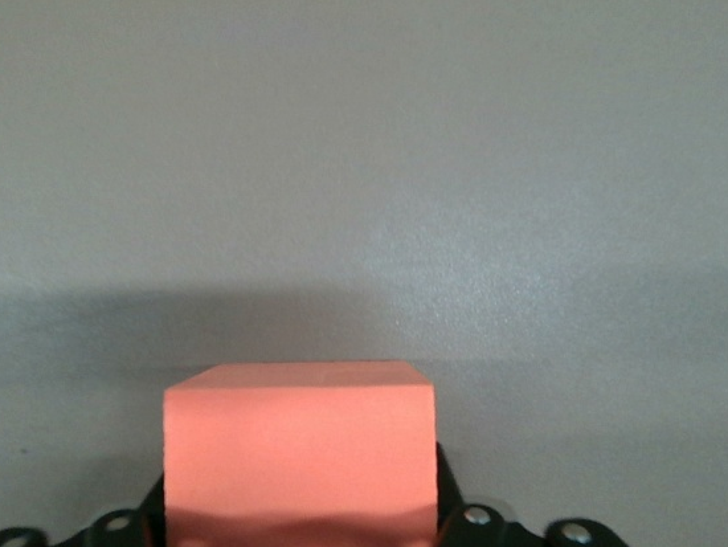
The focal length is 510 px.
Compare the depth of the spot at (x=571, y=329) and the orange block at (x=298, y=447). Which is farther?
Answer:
The spot at (x=571, y=329).
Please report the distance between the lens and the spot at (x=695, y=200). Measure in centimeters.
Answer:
About 18.1 cm.
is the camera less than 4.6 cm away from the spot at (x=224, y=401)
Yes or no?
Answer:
No.
